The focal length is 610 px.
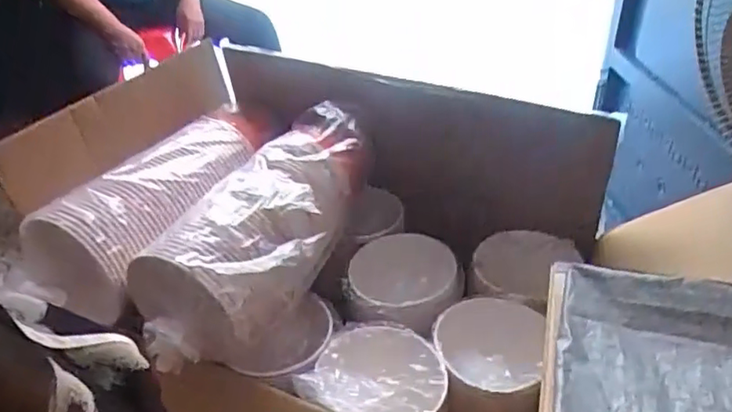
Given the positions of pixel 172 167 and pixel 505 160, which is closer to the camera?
pixel 172 167

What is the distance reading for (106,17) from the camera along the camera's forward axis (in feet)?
4.51

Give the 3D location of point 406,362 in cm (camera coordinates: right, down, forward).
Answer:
(5.2, 20.2, 78.9)

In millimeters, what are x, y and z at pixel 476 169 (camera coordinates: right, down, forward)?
(203, -67, 1121)

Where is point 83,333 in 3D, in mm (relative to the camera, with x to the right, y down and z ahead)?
(-146, 66, 316)

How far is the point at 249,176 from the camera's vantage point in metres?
0.80

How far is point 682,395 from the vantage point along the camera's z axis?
49.9 cm

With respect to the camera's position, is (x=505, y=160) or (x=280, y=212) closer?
(x=280, y=212)

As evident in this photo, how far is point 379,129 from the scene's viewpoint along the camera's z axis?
105.5cm

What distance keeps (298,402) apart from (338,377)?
0.06m

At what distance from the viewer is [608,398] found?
0.49 metres

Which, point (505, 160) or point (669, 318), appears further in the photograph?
point (505, 160)

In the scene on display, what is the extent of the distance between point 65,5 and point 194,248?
1082 mm

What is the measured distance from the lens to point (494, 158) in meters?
1.08

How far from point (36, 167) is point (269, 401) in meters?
0.46

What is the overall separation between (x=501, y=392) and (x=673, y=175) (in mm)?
1012

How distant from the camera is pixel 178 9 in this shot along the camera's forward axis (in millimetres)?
1463

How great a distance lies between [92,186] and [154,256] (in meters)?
0.15

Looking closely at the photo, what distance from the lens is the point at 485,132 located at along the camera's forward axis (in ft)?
3.30

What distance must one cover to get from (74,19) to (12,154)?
0.87m

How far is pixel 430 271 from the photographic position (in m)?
0.91

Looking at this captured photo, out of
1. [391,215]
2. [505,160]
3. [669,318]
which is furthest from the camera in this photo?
[505,160]

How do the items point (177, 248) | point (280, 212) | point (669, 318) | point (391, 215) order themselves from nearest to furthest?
point (669, 318)
point (177, 248)
point (280, 212)
point (391, 215)
